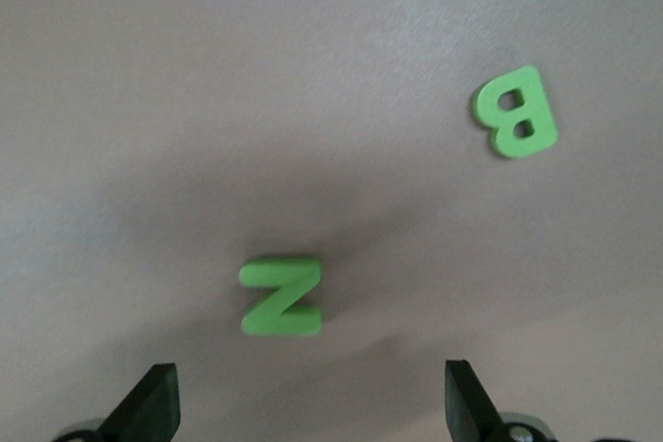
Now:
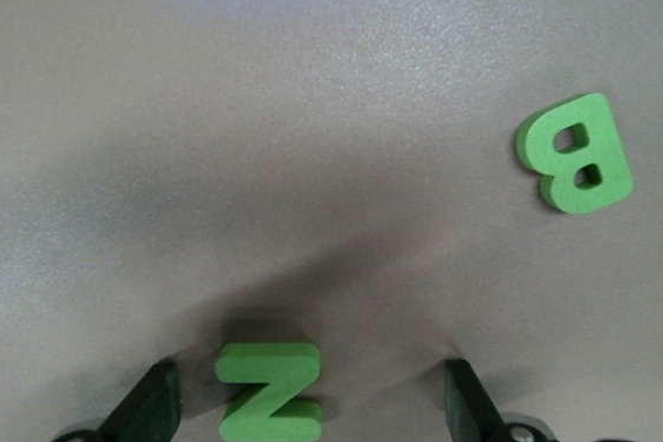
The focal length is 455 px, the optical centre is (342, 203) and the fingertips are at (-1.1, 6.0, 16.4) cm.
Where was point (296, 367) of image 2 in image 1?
[301, 274]
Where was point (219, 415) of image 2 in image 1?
[241, 313]
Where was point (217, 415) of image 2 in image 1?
[239, 313]
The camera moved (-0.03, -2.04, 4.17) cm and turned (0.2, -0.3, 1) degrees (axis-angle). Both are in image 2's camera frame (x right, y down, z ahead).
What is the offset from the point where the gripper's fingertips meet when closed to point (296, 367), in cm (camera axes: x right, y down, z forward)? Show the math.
Match in image 1: (301, 274)
Lens distortion: small
Corrected for the turn = (301, 274) rotated by (-0.2, 0.3, -1) degrees = (305, 276)
Parallax in y = 276 - 367 = -91 px
Pixels from centre = 276 - 203 = 73 px
Depth = (focal length · move down - pixels from centre · move ahead) / parallax = (455 · (-2.04) - 73 · 4.17) / (-91) = (-928.2 - 304.41) / (-91) = -1232.61 / (-91) = 13.5 cm
Right of the camera = (x - centre x) · depth / focal length = (296 - 342) · 13.5 / 455 = -1.4 cm
Down from the camera = (y - centre y) · depth / focal length = (367 - 203) · 13.5 / 455 = 4.9 cm
Offset = (right, down, depth) - fingertips = (-1.4, 4.9, 13.5) - (-1.1, 6.0, 16.4) = (-0.3, -1.1, -2.9) cm
Would the fingertips close on that exact spot? maybe
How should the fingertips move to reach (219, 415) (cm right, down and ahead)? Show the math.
Match in image 1: (241, 313)
Lens distortion: small
Corrected for the turn = (241, 313) rotated by (-0.2, 0.3, -1) degrees = (245, 316)
Parallax in y = 316 - 415 = -99 px
Pixels from centre = 316 - 203 = 113 px
Depth = (focal length · move down - pixels from centre · move ahead) / parallax = (455 · (-2.04) - 113 · 4.17) / (-99) = (-928.2 - 471.21) / (-99) = -1399.41 / (-99) = 14.1 cm
Right of the camera = (x - centre x) · depth / focal length = (219 - 342) · 14.1 / 455 = -3.8 cm
Down from the camera = (y - centre y) · depth / focal length = (415 - 203) · 14.1 / 455 = 6.6 cm
Offset = (right, down, depth) - fingertips = (-3.8, 6.6, 14.1) - (-1.1, 6.0, 16.4) = (-2.7, 0.6, -2.3) cm
Would the fingertips close on that exact spot? maybe
